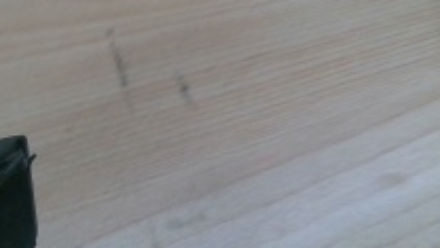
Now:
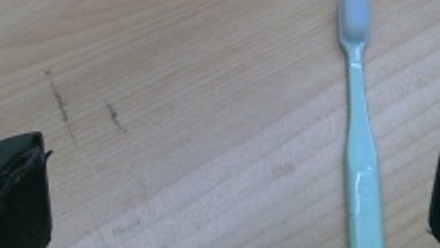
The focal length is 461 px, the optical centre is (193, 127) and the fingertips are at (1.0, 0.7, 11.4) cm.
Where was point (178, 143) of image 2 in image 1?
[261, 130]
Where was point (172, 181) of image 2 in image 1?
[251, 173]
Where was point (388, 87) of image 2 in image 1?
out of view
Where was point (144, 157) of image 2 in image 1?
[218, 141]
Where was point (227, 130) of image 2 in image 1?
[322, 125]
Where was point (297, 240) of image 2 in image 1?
out of view
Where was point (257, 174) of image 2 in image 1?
[358, 181]
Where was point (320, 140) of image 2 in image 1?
[438, 153]
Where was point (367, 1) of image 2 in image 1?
out of view
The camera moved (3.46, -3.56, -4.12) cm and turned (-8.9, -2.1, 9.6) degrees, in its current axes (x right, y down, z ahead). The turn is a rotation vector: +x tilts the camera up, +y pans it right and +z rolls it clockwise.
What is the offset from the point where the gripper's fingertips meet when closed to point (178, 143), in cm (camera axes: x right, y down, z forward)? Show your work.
Same point in image 1: (261, 130)
Lens distortion: small
Without the rotation = (261, 130) rotated by (8.9, 2.1, -9.6) degrees = (273, 45)
Parallax in y = 45 - 143 = -98 px
Pixels from centre = 45 - 127 = -82 px
Depth = (focal length × move down - pixels from centre × move ahead) / parallax = (461 × (-3.56) - (-82) × (-4.12)) / (-98) = (-1641.16 - 337.84) / (-98) = -1979 / (-98) = 20.2 cm
Right of the camera = (x - centre x) × depth / focal length = (178 - 193) × 20.2 / 461 = -0.7 cm
Down from the camera = (y - centre y) × depth / focal length = (143 - 127) × 20.2 / 461 = 0.7 cm
Offset = (right, down, depth) - fingertips = (-0.7, 0.7, 20.2) - (1.0, 0.7, 11.4) = (-1.7, 0.0, 8.8) cm
Would closing now pinch that exact spot? no
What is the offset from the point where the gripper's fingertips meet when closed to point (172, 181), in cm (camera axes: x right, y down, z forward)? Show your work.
Same point in image 1: (251, 173)
Lens distortion: small
Without the rotation = (251, 173) rotated by (8.9, 2.1, -9.6) degrees = (269, 90)
Parallax in x = 269 - 172 = 97 px
Pixels from centre = 269 - 193 = 76 px
Depth = (focal length × move right - pixels from centre × move ahead) / parallax = (461 × 3.46 - 76 × (-4.12)) / 97 = (1595.06 - (-313.12)) / 97 = 1908.18 / 97 = 19.7 cm
Right of the camera = (x - centre x) × depth / focal length = (172 - 193) × 19.7 / 461 = -0.9 cm
Down from the camera = (y - centre y) × depth / focal length = (181 - 127) × 19.7 / 461 = 2.3 cm
Offset = (right, down, depth) - fingertips = (-0.9, 2.3, 19.7) - (1.0, 0.7, 11.4) = (-1.9, 1.6, 8.3) cm
Would closing now pinch that exact spot? no
